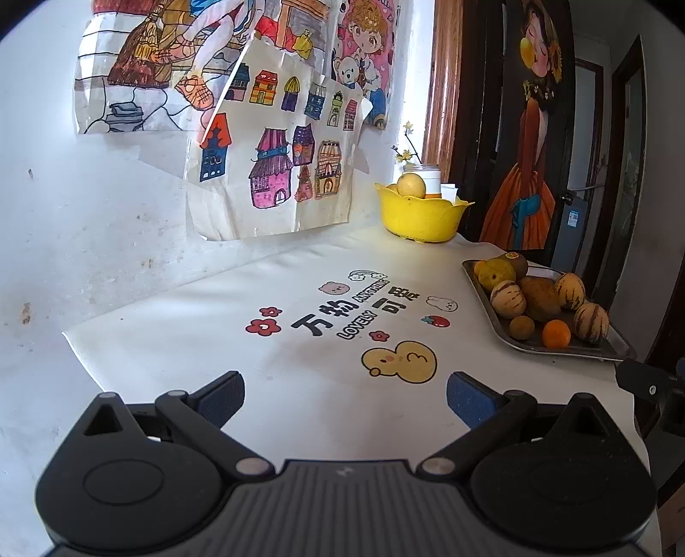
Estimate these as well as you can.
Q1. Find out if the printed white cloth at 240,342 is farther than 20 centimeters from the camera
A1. yes

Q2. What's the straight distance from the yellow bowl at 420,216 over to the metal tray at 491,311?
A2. 30.6 centimeters

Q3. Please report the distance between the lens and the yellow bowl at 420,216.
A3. 59.3 centimeters

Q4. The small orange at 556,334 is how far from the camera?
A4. 27.8 centimeters

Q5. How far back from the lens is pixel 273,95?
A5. 34.6 centimeters

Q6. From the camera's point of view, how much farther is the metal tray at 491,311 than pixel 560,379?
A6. 9.9 centimeters

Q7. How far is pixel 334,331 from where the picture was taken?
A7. 29.0 centimeters

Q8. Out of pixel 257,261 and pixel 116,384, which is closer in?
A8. pixel 116,384

